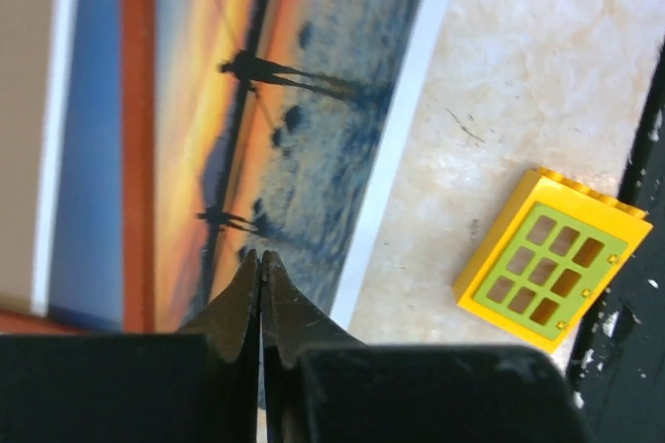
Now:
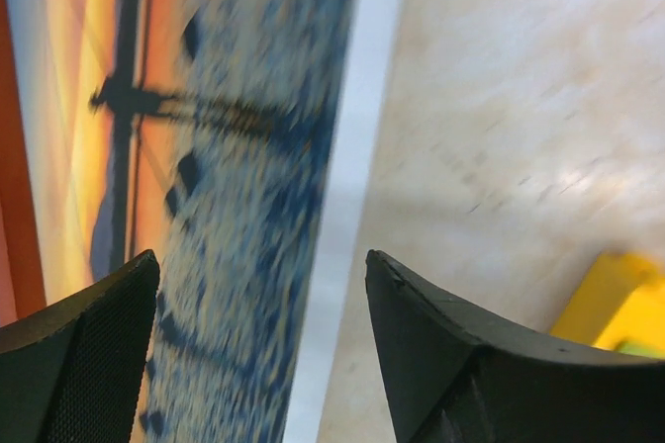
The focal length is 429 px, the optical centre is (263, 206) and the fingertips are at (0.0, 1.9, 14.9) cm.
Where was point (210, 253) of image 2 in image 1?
[301, 171]
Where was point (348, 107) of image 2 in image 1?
[402, 85]
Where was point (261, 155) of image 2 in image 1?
[344, 110]
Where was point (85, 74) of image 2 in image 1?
[219, 50]
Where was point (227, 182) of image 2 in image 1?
[318, 126]
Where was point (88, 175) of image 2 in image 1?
[209, 117]
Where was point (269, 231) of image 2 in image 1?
[343, 157]
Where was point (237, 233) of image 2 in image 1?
[321, 158]
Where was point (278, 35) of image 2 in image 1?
[364, 40]
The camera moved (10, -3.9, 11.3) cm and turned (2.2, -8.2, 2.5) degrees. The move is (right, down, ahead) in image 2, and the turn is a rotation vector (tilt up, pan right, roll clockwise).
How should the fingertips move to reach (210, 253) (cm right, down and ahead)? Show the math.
In image 1: (301, 171)
Lens distortion: small
Without the rotation = (301, 171) rotated by (-2.2, 8.2, -2.5) degrees = (363, 184)
Shift in x = 363 − 210 = 153 px
Pixels from centre = 363 − 263 = 100 px
Depth = (focal length × move right − pixels from centre × move ahead) ÷ shift = (429 × 10 − 100 × 11.3) ÷ 153 = (4290 − 1130) ÷ 153 = 3160 ÷ 153 = 20.7 cm
Right of the camera = (x − centre x) × depth ÷ focal length = (210 − 263) × 20.7 ÷ 429 = -2.6 cm
Down from the camera = (y − centre y) × depth ÷ focal length = (253 − 206) × 20.7 ÷ 429 = 2.3 cm
From the fingertips = (right, down, depth) − fingertips = (-2.6, 2.3, 20.7) − (0.0, 1.9, 14.9) = (-2.6, 0.4, 5.8) cm
Between the fingers? no
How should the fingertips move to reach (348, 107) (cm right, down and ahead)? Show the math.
In image 1: (402, 85)
Lens distortion: small
Without the rotation = (402, 85) rotated by (-2.2, 8.2, -2.5) degrees = (466, 89)
Shift in x = 466 − 348 = 118 px
Pixels from centre = 466 − 263 = 203 px
Depth = (focal length × move right − pixels from centre × move ahead) ÷ shift = (429 × 10 − 203 × 11.3) ÷ 118 = (4290 − 2293.9) ÷ 118 = 1996.1 ÷ 118 = 16.9 cm
Right of the camera = (x − centre x) × depth ÷ focal length = (348 − 263) × 16.9 ÷ 429 = 3.3 cm
Down from the camera = (y − centre y) × depth ÷ focal length = (107 − 206) × 16.9 ÷ 429 = -3.9 cm
From the fingertips = (right, down, depth) − fingertips = (3.3, -3.9, 16.9) − (0.0, 1.9, 14.9) = (3.3, -5.8, 2.0) cm
Between the fingers? no
